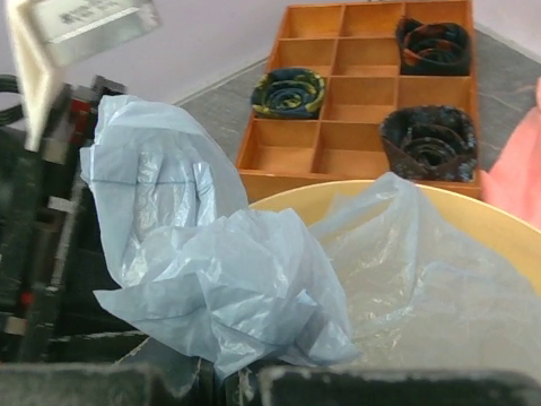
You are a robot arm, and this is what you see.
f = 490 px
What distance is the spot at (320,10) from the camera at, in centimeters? 74 centimetres
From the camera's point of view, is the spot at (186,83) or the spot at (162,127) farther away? the spot at (186,83)
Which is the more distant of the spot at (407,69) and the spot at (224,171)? the spot at (407,69)
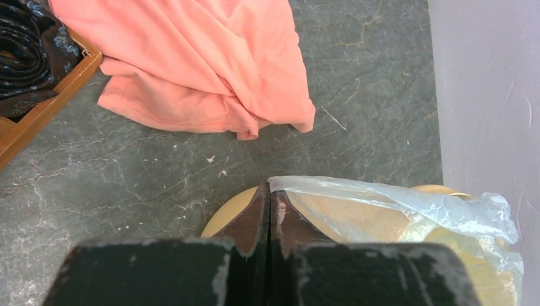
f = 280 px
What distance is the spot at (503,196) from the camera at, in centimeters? 62 centimetres
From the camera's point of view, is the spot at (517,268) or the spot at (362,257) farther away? the spot at (517,268)
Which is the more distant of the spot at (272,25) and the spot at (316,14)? the spot at (316,14)
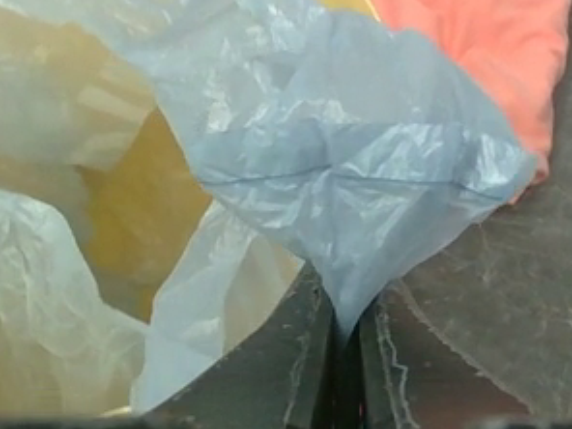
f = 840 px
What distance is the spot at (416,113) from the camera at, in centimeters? 11 centimetres
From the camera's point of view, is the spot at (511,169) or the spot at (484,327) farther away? the spot at (484,327)
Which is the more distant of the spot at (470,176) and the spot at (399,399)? the spot at (470,176)
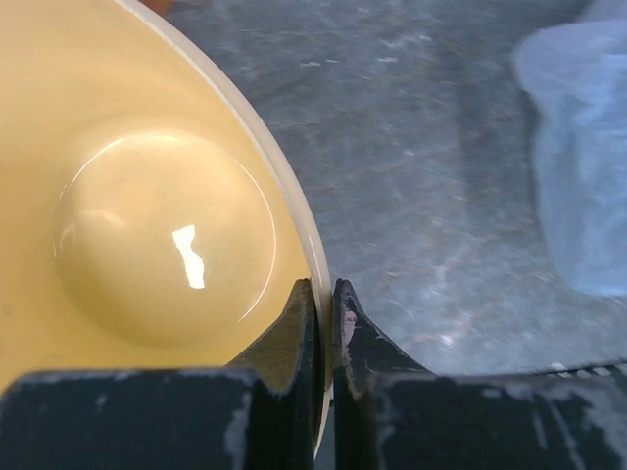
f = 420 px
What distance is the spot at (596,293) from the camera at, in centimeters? 36 centimetres
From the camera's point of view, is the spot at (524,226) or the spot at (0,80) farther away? the spot at (524,226)
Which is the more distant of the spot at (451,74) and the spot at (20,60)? the spot at (451,74)
